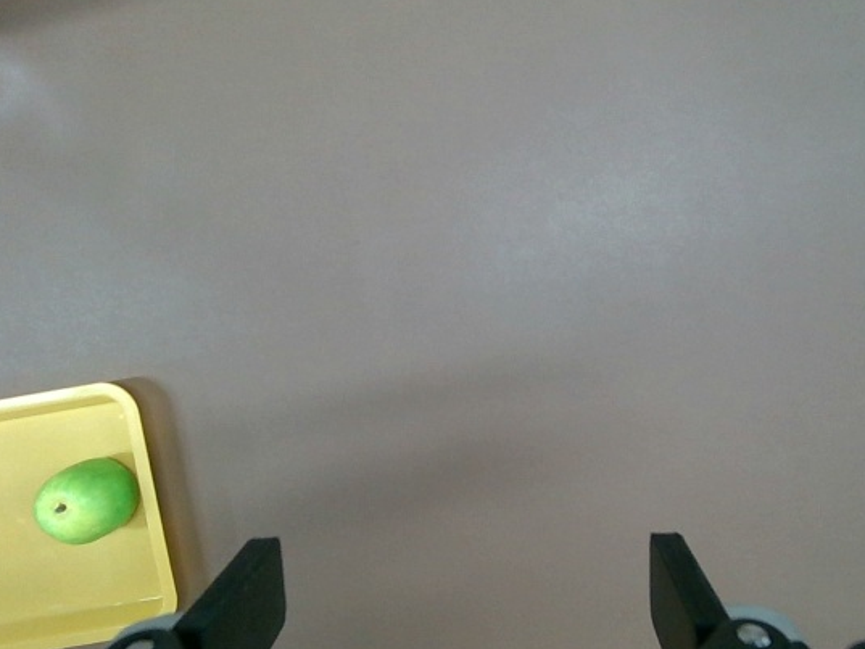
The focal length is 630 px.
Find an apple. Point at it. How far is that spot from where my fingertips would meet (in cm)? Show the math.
Where the fingertips would meet: at (466, 546), depth ≈ 16.4 cm
Apple: at (84, 500), depth ≈ 58.5 cm
Forward = object depth - fingertip depth = 58.5 - 16.4 = 42.1 cm
Right of the fingertips ≈ -39.0 cm
Down from the fingertips ≈ 11.1 cm
Straight-line distance = √(forward² + right² + down²) = √(42.1² + (-39.0)² + 11.1²) = 58.5 cm
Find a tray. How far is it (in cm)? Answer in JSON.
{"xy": [71, 591], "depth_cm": 66.1}
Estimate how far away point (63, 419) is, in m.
0.65
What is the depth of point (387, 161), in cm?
62.9
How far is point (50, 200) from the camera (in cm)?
64.3
